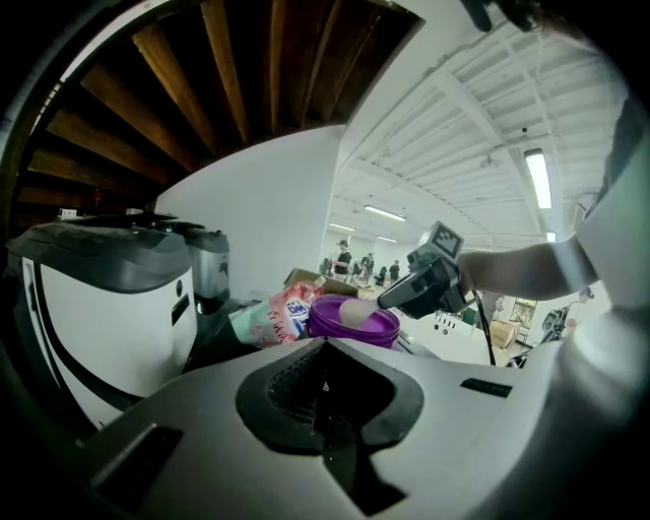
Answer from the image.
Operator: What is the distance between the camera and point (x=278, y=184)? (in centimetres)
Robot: 132.1 cm
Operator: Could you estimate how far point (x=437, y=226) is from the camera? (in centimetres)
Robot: 24.1 cm
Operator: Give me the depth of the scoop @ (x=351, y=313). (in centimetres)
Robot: 24.5 cm
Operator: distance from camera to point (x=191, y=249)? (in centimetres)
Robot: 72.4 cm
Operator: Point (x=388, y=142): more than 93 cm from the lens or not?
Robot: yep
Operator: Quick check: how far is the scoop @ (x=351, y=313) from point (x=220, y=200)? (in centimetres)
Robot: 150.2 cm
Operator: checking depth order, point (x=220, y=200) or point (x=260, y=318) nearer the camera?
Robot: point (x=260, y=318)
